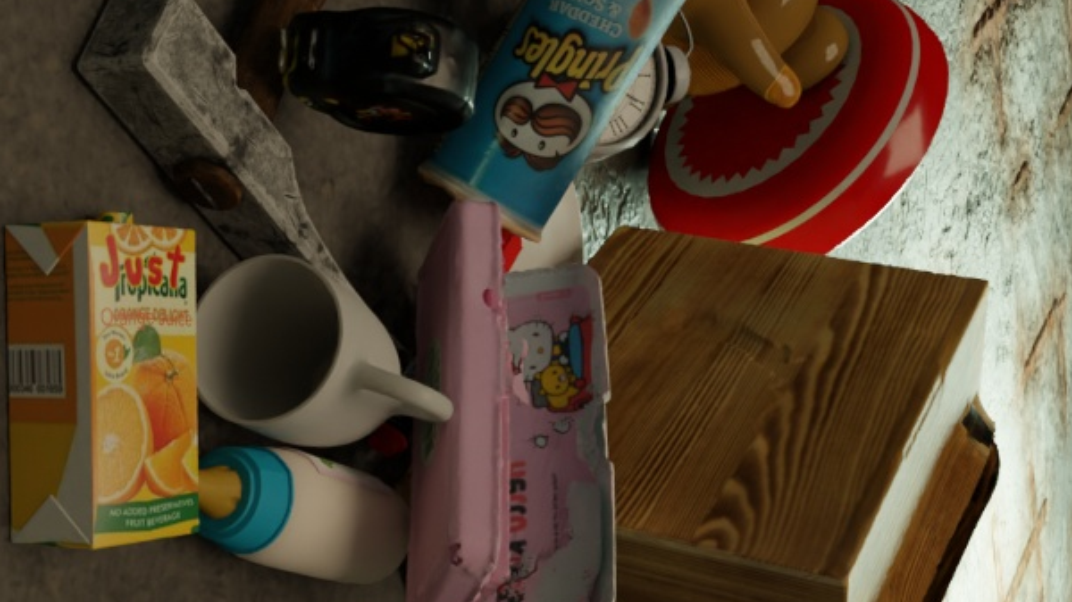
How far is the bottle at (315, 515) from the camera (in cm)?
69.8
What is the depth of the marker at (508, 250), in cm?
82.8
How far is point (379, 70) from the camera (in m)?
0.660
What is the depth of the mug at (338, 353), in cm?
69.1
